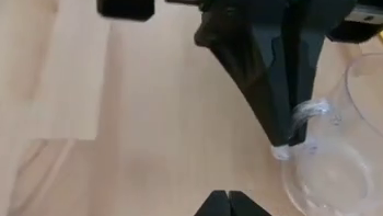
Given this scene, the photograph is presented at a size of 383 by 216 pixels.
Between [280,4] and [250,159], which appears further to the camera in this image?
[250,159]

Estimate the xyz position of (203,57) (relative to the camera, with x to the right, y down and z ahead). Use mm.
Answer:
(11, -42, 305)

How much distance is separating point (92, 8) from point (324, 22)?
8.42 inches

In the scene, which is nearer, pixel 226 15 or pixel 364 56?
pixel 226 15

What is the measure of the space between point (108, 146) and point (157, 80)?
0.070 metres

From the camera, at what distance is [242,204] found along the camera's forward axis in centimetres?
9.2

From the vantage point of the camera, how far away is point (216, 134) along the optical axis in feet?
0.839

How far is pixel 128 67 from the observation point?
28.7cm

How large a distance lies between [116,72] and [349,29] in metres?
0.173

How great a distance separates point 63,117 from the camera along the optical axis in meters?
0.249

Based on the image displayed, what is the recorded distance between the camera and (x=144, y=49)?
0.991 ft

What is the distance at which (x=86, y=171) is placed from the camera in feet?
0.740

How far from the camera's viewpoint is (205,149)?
0.246 m

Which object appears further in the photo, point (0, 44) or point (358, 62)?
point (358, 62)

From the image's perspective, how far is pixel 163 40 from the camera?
313 millimetres

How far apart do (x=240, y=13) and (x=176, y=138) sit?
10.2 centimetres

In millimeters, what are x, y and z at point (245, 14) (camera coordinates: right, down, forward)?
(27, -46, 181)
